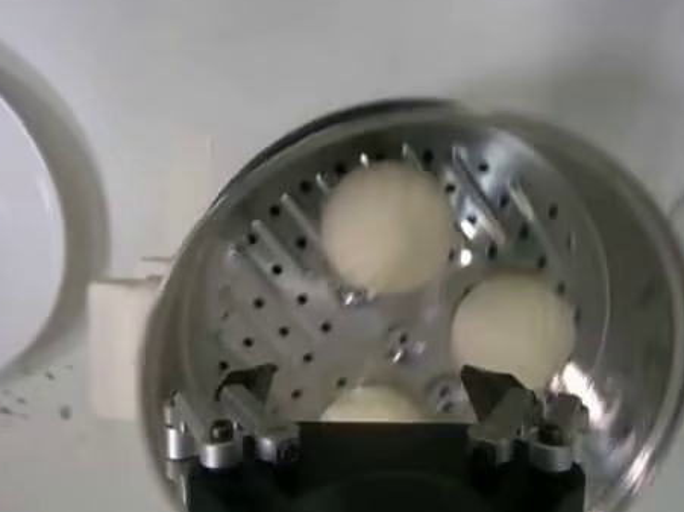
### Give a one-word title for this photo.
Steaming

### what depth is the spot at pixel (x=605, y=214) at
28.3 centimeters

### How much distance separates the camera from the steamer at (x=287, y=280)?
31.2 centimeters

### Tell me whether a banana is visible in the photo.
No, there isn't one.

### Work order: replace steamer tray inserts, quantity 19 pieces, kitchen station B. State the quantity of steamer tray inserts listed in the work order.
The work order lists 19 pieces.

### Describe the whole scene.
A black and silver gripper reaches over a shiny metal pot fitted with a perforated tray. Three round, pale items that look like buns rest on the tray. The pot stands on a white surface, with part of a white round dish at the left edge.

